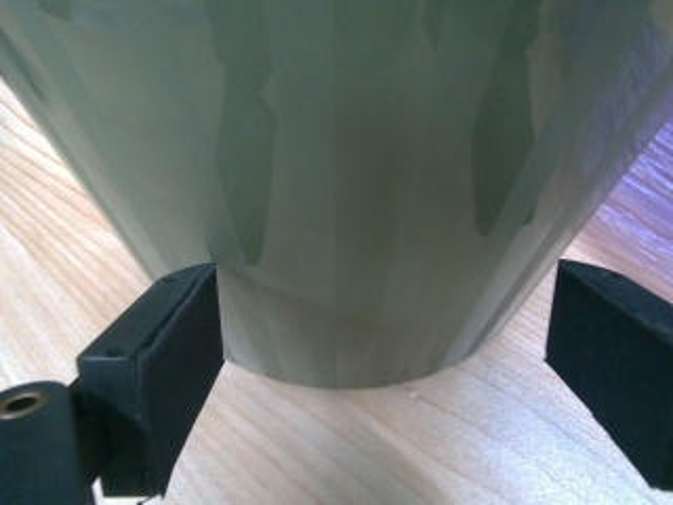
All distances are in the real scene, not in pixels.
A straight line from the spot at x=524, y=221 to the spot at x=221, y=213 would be 6cm long.
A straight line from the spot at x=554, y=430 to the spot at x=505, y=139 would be 11cm long.
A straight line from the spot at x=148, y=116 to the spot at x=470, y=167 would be 5cm long.
